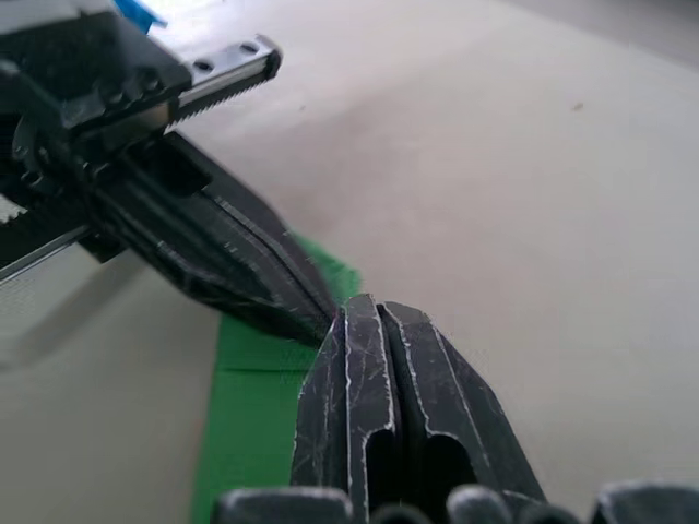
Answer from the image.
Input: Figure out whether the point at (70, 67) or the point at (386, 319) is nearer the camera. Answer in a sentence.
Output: The point at (386, 319) is closer to the camera.
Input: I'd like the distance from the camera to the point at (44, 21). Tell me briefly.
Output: Approximately 11.0 centimetres.
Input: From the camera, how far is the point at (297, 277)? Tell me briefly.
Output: Somewhere near 11.3 centimetres.
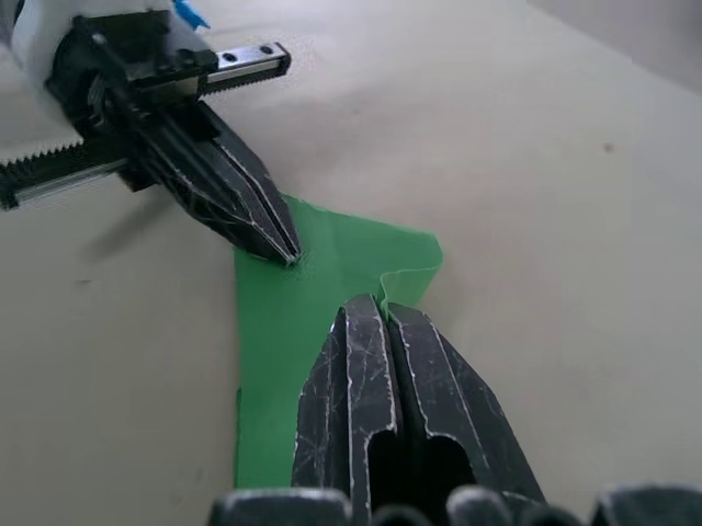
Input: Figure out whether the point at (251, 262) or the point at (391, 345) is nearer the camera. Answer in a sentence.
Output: The point at (391, 345) is closer to the camera.
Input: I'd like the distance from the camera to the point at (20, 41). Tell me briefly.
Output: Approximately 14.2 centimetres.
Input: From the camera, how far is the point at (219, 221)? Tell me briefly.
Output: Somewhere near 14.5 centimetres.
